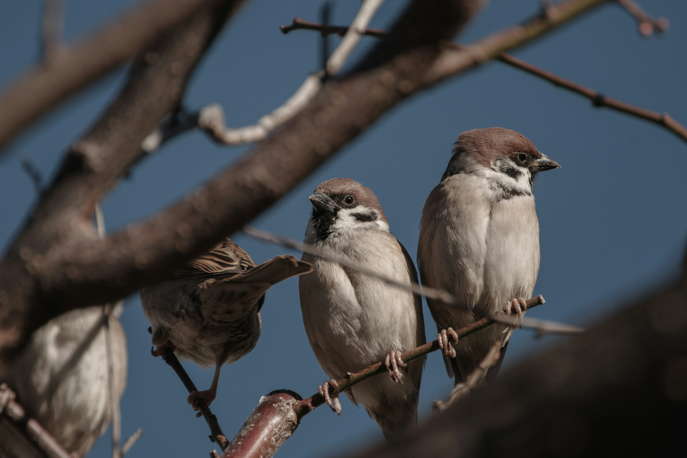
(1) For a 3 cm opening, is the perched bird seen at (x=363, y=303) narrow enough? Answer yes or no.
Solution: no
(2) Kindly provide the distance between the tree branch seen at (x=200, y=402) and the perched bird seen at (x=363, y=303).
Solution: Estimated: 7.1 cm.
